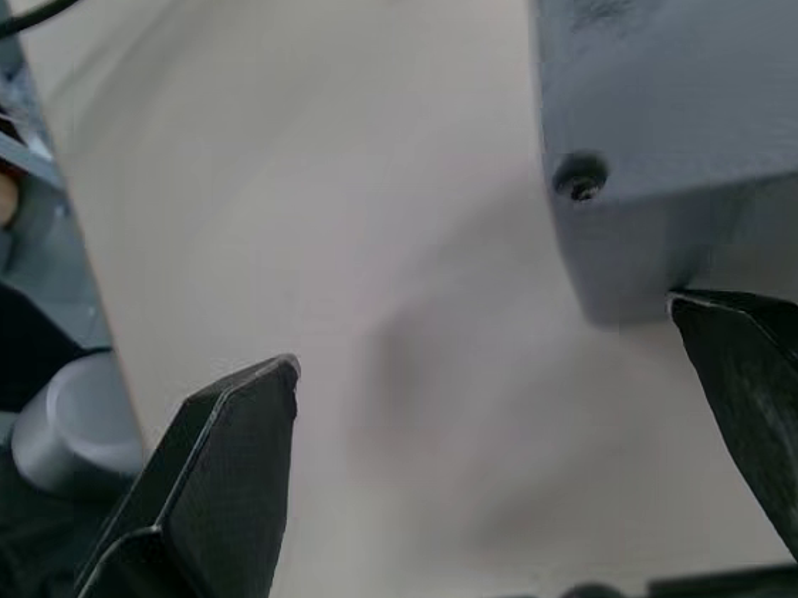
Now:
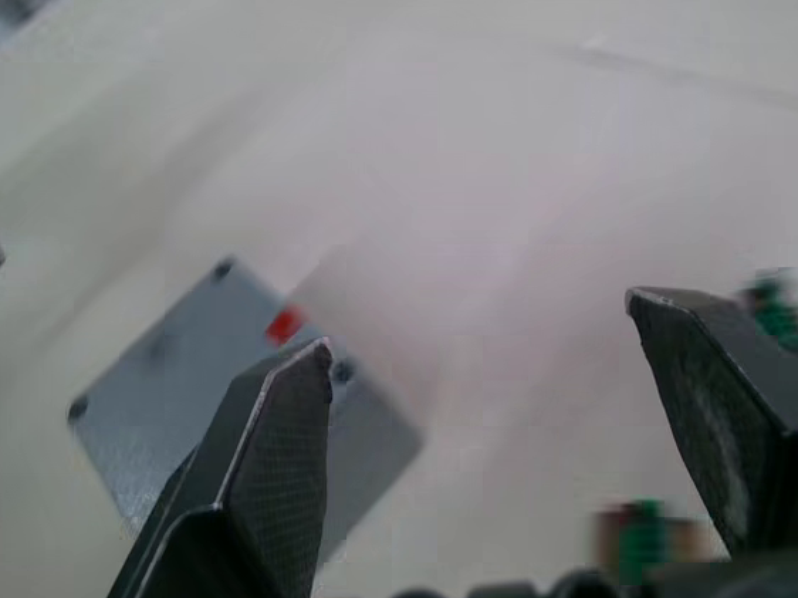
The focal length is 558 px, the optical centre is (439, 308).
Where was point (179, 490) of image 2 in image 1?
on the gripper
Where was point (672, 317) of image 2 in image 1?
on the gripper
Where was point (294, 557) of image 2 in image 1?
on the gripper
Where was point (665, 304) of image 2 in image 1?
on the gripper
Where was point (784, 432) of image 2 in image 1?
on the gripper
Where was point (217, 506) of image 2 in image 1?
on the gripper
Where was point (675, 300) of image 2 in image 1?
on the gripper
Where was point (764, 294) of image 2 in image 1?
out of view
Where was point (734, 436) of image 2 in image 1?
on the gripper
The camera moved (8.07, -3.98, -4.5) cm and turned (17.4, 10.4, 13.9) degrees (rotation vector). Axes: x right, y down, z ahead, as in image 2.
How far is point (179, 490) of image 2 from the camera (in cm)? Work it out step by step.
In image 1: it moves with the camera, so can't triangulate
Depth ≈ 6.2 cm
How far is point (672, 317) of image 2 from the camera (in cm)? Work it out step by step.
In image 1: it moves with the camera, so can't triangulate
Depth ≈ 8.3 cm
